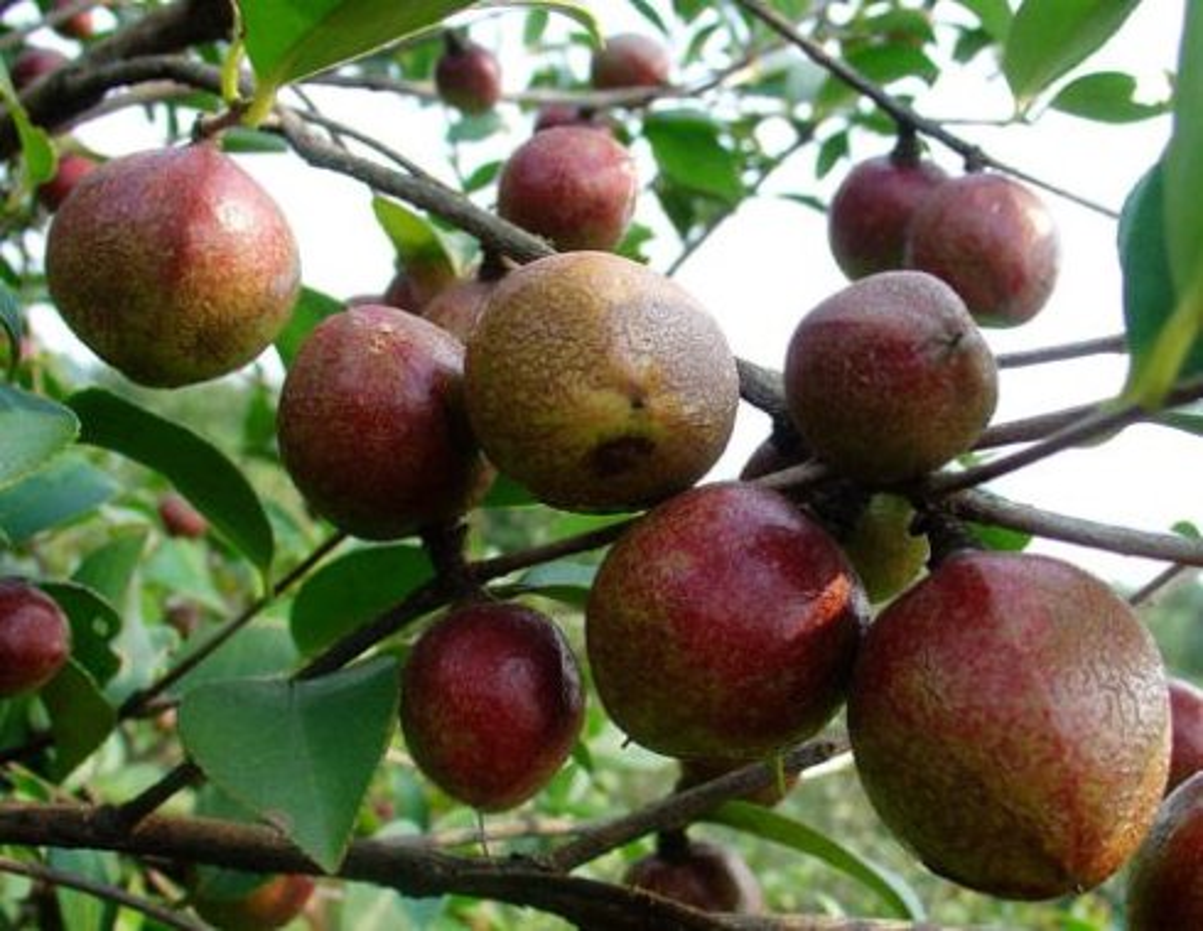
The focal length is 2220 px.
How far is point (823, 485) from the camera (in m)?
0.279
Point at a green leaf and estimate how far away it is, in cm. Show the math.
Location: (298, 747)
Edges: (185, 743), (384, 752)
Size in the image = √((384 − 185)² + (752 − 743)²) = 199 px
True size ≈ 2.7 cm
Depth = focal length × true size / size in the image = 2220 × 2.7 / 199 = 30.1 cm
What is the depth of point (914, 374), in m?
0.263
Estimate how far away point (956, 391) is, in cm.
26.3
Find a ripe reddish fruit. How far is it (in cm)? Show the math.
Location: (1012, 725)
Edges: (953, 556), (1069, 890)
Size in the image = √((1069 − 953)² + (890 − 556)²) = 354 px
True size ≈ 4.0 cm
Depth = focal length × true size / size in the image = 2220 × 4.0 / 354 = 25.1 cm
